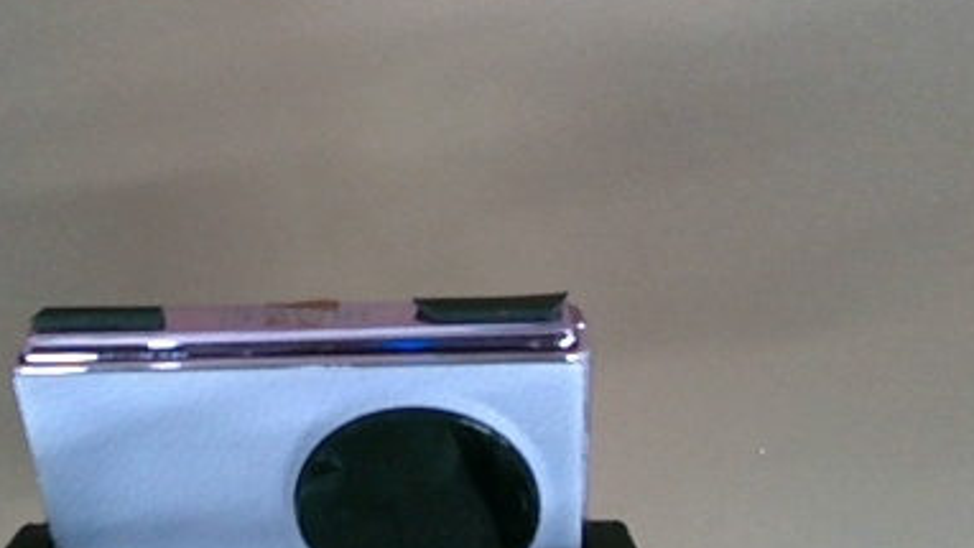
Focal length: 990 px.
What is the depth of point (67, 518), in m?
0.133
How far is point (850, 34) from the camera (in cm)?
24.6
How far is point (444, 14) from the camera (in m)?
0.236
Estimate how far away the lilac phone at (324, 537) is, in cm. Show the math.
True size ≈ 7.1 cm
Endpoints: (54, 537), (580, 537)
Size in pixels = 580 − 54 = 526 px
Depth = focal length × true size / size in pixels = 990 × 7.1 / 526 = 13.4 cm
